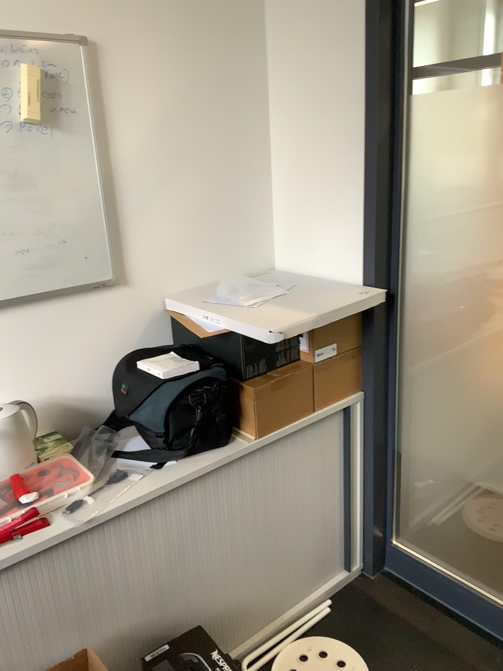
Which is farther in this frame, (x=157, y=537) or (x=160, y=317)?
(x=160, y=317)

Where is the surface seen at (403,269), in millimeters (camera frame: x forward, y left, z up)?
(1882, -517, 196)

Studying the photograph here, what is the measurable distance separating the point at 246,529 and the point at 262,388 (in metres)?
0.47

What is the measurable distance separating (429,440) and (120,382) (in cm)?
158

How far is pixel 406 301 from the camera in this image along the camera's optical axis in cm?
200

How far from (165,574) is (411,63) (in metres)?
2.01

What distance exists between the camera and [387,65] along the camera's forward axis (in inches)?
65.6

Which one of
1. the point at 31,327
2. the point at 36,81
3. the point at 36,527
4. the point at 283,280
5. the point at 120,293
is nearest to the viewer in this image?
the point at 36,527

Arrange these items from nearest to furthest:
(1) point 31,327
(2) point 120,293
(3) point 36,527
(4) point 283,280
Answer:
1. (3) point 36,527
2. (1) point 31,327
3. (2) point 120,293
4. (4) point 283,280

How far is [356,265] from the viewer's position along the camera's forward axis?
1.88 m

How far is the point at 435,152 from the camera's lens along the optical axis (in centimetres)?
180

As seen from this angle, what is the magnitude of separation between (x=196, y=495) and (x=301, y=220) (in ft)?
3.39

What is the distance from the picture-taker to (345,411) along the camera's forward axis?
1986 mm

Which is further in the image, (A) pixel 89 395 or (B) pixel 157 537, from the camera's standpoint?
(A) pixel 89 395

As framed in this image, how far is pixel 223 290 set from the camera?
187 cm

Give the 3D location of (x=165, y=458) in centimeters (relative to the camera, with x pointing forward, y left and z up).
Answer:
(160, 25, -37)

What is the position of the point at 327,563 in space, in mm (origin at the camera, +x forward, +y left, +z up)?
(2092, -289, -883)

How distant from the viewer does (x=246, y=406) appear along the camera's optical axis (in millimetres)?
1666

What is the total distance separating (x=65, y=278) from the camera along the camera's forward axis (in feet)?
5.42

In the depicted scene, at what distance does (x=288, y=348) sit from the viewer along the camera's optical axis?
5.88 ft

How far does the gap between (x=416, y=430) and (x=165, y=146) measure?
162cm

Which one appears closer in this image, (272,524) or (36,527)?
(36,527)

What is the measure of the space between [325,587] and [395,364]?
879mm
